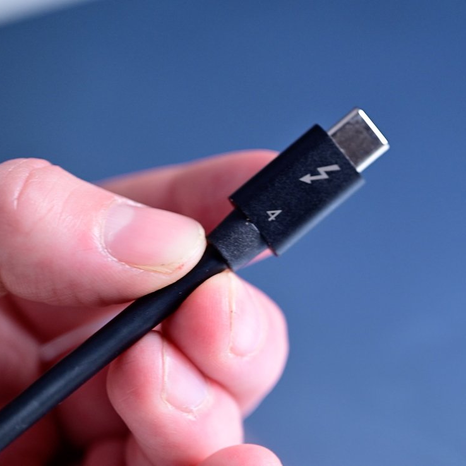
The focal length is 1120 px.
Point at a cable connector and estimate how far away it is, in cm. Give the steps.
Pixel: (298, 188)
Edges: (220, 253), (374, 125)
Size in the image = sqrt((374 - 220)**2 + (253 - 125)**2) = 200 px
Physical size ~ 3.1 cm
Depth = focal length * physical size / size in the image = 1120 * 3.1 / 200 = 17.4 cm
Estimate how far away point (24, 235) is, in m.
0.183
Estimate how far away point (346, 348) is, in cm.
26.2
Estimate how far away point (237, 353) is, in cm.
20.7
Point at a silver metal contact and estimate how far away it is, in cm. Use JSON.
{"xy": [358, 138], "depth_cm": 17.6}
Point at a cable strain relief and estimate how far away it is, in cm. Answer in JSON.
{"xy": [237, 240], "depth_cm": 17.7}
